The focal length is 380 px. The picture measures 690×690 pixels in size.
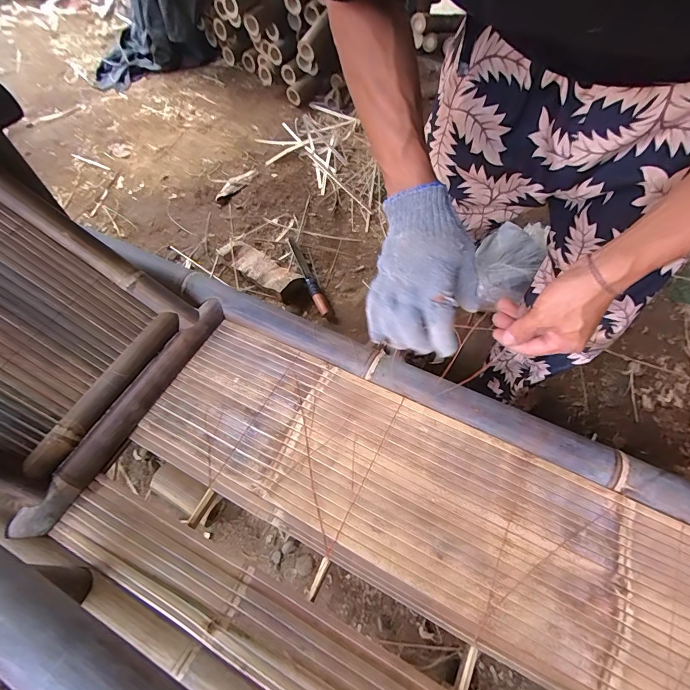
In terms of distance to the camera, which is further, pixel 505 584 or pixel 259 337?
pixel 259 337

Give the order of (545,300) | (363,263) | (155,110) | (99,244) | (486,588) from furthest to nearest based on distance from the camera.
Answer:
(155,110), (363,263), (99,244), (486,588), (545,300)

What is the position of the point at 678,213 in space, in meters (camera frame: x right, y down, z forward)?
(0.274, -0.108, 0.310)

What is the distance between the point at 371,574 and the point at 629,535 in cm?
37.9

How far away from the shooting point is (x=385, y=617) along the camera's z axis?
2.525 feet

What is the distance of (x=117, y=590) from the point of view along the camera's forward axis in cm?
52.5

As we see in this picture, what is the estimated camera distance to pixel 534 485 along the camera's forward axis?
587 mm

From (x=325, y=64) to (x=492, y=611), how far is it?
6.706 ft

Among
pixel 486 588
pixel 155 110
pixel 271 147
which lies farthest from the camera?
pixel 155 110

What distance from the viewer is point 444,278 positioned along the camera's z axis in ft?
1.22

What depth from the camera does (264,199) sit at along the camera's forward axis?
144.4 cm

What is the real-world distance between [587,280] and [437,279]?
0.447ft

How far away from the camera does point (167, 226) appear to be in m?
1.37

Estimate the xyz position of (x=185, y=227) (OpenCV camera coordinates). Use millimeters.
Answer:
(-576, -422, 1363)

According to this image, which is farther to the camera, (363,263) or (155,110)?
(155,110)

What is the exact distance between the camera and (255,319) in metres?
0.75

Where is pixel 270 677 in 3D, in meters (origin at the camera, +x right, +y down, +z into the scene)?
(-0.094, 0.421, 0.478)

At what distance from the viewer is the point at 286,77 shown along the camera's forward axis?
1673mm

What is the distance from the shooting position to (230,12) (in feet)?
4.89

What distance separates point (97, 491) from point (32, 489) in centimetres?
8.6

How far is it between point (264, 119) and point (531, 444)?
1.70 metres

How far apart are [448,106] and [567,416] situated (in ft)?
2.68
